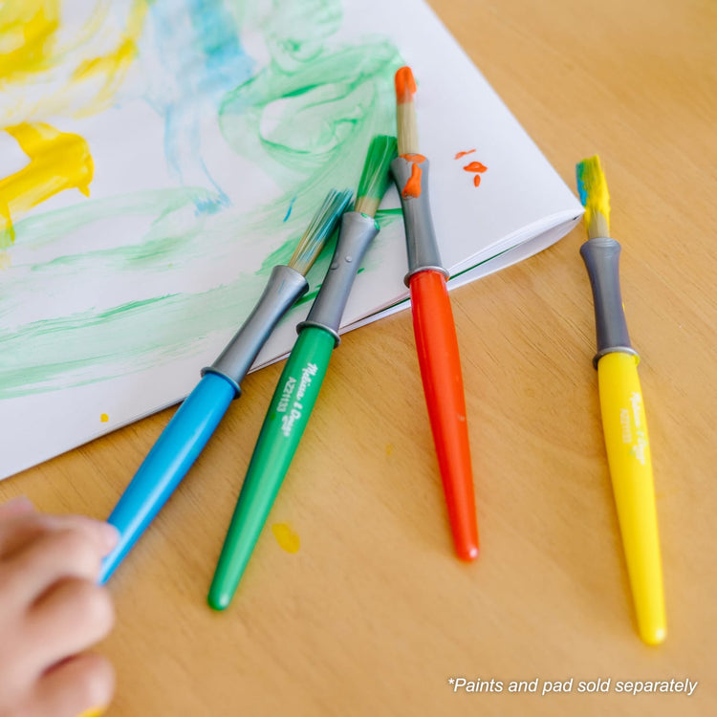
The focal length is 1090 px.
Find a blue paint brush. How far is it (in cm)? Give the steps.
Pixel: (214, 391)
Edges: (99, 580), (346, 190)
Apparent size = √((346 − 99)² + (580 − 190)²) = 462 px
Actual size ≈ 15.9 cm
Distance = focal length × actual size / apparent size = 1090 × 15.9 / 462 = 37.5 cm
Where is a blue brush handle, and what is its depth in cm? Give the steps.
Pixel: (168, 463)
Edges: (99, 581), (222, 377)
Apparent size = √((222 − 99)² + (581 − 377)²) = 238 px
Actual size ≈ 8.0 cm
Distance = focal length × actual size / apparent size = 1090 × 8.0 / 238 = 36.6 cm
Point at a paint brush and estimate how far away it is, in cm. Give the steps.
Pixel: (433, 327)
Edges: (399, 71), (467, 556)
Apparent size = √((467 − 399)² + (556 − 71)²) = 490 px
Actual size ≈ 17.4 cm
Distance = focal length × actual size / apparent size = 1090 × 17.4 / 490 = 38.7 cm
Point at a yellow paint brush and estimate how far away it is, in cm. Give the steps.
Pixel: (622, 409)
Edges: (592, 157), (653, 642)
Apparent size = √((653 − 592)² + (642 − 157)²) = 489 px
Actual size ≈ 16.9 cm
Distance = focal length × actual size / apparent size = 1090 × 16.9 / 489 = 37.7 cm
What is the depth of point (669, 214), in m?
0.448
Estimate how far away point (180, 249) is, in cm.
44.0
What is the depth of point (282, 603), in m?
0.353
